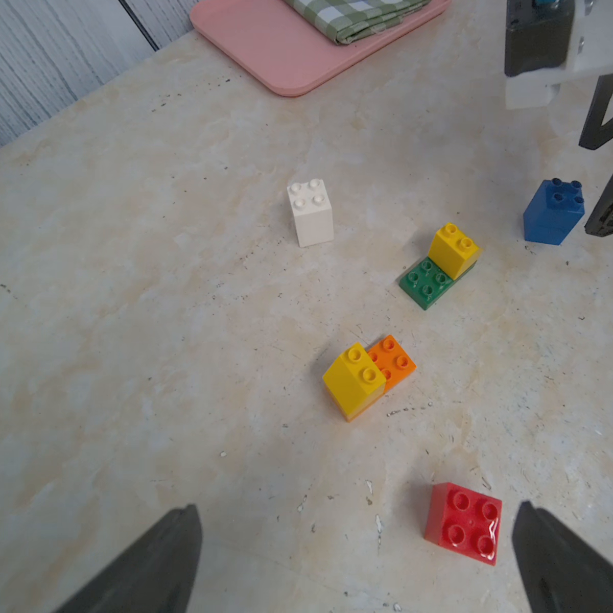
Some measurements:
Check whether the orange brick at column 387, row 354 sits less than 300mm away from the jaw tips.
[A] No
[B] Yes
[B]

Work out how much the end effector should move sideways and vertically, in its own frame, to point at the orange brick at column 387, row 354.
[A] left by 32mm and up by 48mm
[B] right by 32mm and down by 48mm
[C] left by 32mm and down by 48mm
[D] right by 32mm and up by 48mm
[B]

